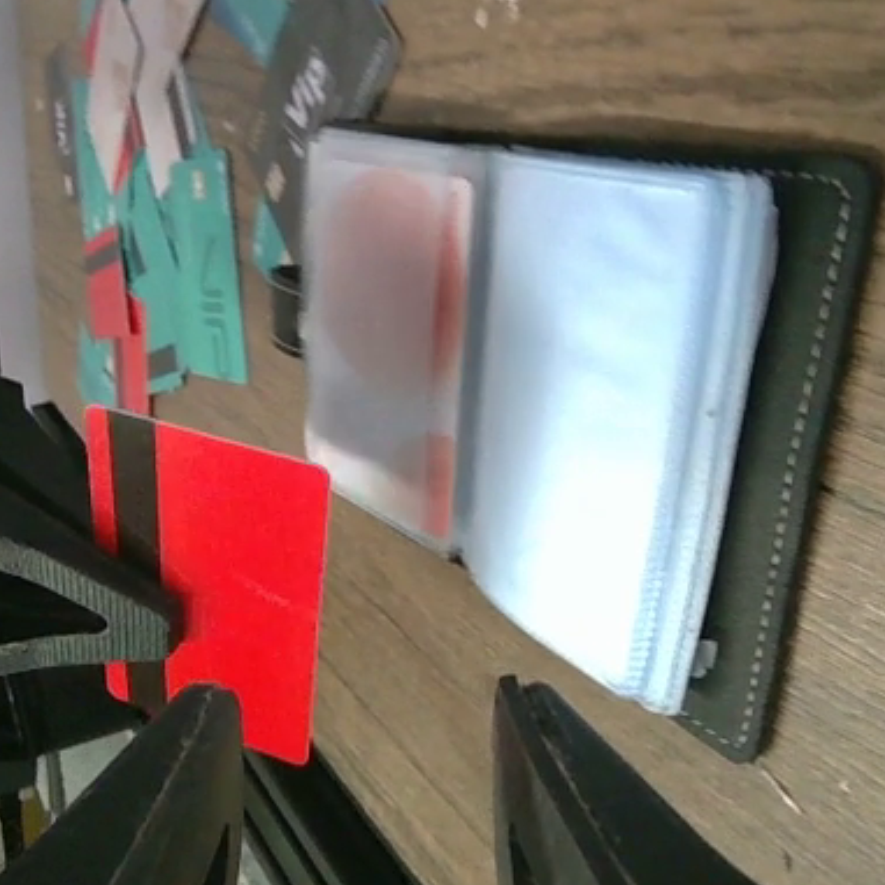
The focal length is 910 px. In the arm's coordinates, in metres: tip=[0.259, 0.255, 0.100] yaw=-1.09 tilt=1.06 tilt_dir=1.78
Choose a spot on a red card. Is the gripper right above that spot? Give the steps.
Red card: at (224, 514)
Where the gripper would land: (867, 573)
Error right in the picture ≈ -0.091 m
Error up in the picture ≈ -0.006 m (measured in the arm's xy plane; from this camera angle, the point appears above the landing spot)
Picture right, in the arm's axes = (cos(yaw), sin(yaw)) = (cos(-1.09), sin(-1.09)) = (0.462, -0.887)
Picture up, in the arm's axes = (-sin(yaw), cos(yaw)) = (0.887, 0.462)
Move = error right × picture right + error up × picture up = -0.091 × (0.462, -0.887) + (-0.006) × (0.887, 0.462) = (-0.047, 0.078) m
New position = tip + move = (0.259, 0.255) + (-0.047, 0.078) = (0.212, 0.333) m
Distance to move = √((-0.047)² + 0.078²) = 0.091 m
Lined up (within 0.02 m)? 0.091 ≥ 0.02, so no
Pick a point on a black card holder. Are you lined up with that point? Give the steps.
Black card holder: at (828, 193)
Where the gripper would land: (867, 573)
Error right in the picture ≈ -0.009 m
Error up in the picture ≈ 0.057 m
Picture right, in the arm's axes = (cos(yaw), sin(yaw)) = (cos(-1.09), sin(-1.09)) = (0.462, -0.887)
Picture up, in the arm's axes = (-sin(yaw), cos(yaw)) = (0.887, 0.462)
Move = error right × picture right + error up × picture up = -0.009 × (0.462, -0.887) + 0.057 × (0.887, 0.462) = (0.046, 0.034) m
New position = tip + move = (0.259, 0.255) + (0.046, 0.034) = (0.305, 0.289) m
Distance to move = √(0.046² + 0.034²) = 0.057 m
Lined up (within 0.02 m)? 0.057 ≥ 0.02, so no
